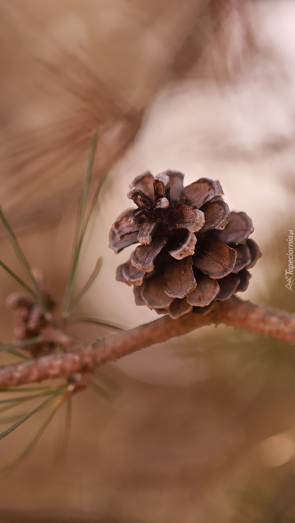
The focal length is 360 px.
> Depth difference? the green pine needle @ (79,225) vs. the pine cone scale @ (215,259). Answer in a sentence.
How much farther the green pine needle @ (79,225) is than the pine cone scale @ (215,259) from the camera: 2.1 cm.
> Let me know the depth of the spot at pixel (80,357). Answer in a sentence.
The depth at the spot at pixel (80,357) is 10.5 cm.
> What's the camera's distance to the spot at pixel (209,186)? Answer in a sentence.
From the lens, the spot at pixel (209,186) is about 9.5 cm away.
> Checking: how far is the pine cone scale @ (215,259) from the green pine needle @ (79,225)? Answer in a sentence.
The green pine needle @ (79,225) lies at a distance from the pine cone scale @ (215,259) of about 4.7 cm.
> Give me the range from the camera to the spot at pixel (18,377). Answer in a sentence.
The spot at pixel (18,377) sits 10.3 cm from the camera.
> Depth of the spot at pixel (188,195) from the viewer? Answer in a sentence.
Relative to the camera, the spot at pixel (188,195) sits at a depth of 9.9 cm.
